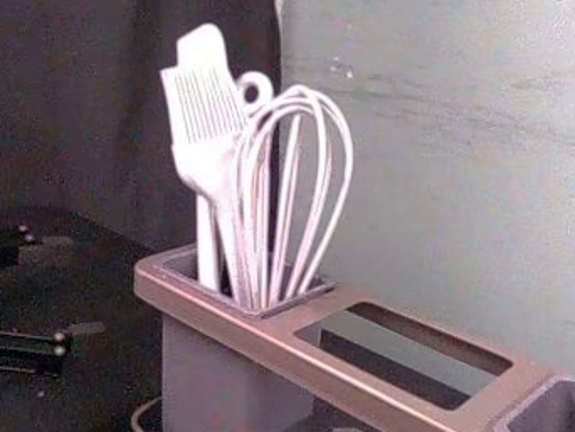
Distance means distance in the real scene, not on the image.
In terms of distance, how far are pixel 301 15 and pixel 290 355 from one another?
72.9 cm

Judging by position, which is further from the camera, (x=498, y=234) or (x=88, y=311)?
(x=498, y=234)

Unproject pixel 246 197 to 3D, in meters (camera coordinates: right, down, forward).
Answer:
(-0.017, -0.008, 0.272)

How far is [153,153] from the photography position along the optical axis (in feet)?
2.938

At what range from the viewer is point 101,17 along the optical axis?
79.2cm

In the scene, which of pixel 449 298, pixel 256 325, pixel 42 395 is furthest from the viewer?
pixel 449 298

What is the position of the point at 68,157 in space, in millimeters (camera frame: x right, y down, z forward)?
(-285, -77, 834)

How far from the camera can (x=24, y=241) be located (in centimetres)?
39.1

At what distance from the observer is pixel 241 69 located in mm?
888

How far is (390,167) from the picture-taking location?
0.855 m

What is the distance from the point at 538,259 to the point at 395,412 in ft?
2.002

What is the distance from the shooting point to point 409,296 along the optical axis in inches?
34.62

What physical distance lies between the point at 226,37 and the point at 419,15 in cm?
24.6

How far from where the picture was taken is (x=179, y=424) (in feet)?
0.968

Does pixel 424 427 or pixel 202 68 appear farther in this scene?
pixel 202 68

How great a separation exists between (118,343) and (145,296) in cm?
26.9

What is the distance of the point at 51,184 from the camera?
0.834 metres

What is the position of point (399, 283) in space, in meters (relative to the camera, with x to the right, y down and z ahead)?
(0.142, 0.087, 0.884)

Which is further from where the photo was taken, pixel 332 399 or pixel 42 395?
pixel 42 395

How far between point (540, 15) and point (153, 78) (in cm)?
45.7

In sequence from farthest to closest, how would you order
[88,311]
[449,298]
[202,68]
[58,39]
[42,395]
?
[449,298]
[58,39]
[88,311]
[42,395]
[202,68]

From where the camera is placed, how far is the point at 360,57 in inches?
33.34

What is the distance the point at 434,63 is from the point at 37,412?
582 mm
